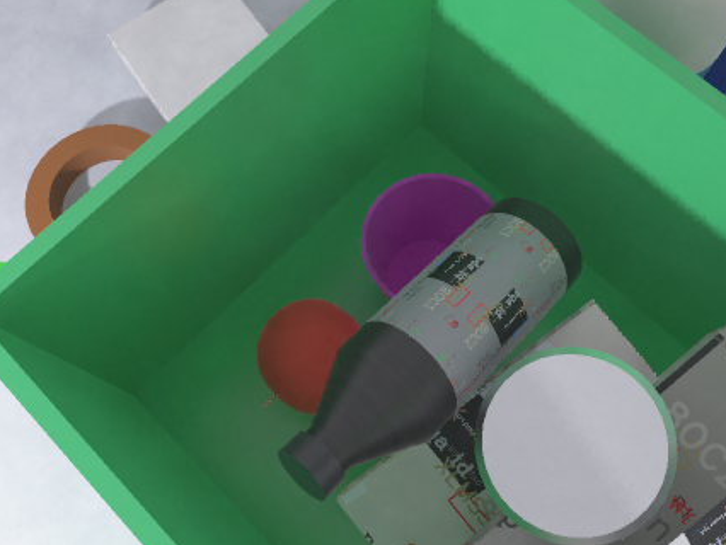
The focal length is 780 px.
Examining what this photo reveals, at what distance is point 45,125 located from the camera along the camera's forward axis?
593 millimetres

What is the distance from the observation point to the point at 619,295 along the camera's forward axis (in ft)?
1.770

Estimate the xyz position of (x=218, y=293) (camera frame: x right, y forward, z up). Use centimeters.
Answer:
(-9.5, 51.3, -1.4)

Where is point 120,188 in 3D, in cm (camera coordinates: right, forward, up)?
(-10.5, 33.5, 3.6)

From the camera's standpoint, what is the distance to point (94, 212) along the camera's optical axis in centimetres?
33.3

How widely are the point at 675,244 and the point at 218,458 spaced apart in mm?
311

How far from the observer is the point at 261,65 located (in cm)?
35.2

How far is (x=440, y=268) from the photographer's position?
393mm

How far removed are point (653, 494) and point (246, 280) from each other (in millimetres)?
302

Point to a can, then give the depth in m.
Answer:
(575, 447), 0.337 m

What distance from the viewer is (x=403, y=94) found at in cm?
51.2

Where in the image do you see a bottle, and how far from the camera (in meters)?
(435, 343), 0.362 meters

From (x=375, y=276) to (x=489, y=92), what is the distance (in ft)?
0.429

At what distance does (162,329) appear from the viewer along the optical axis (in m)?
0.483

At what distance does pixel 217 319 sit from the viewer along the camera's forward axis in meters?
0.541

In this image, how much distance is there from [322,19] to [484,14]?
0.324 feet
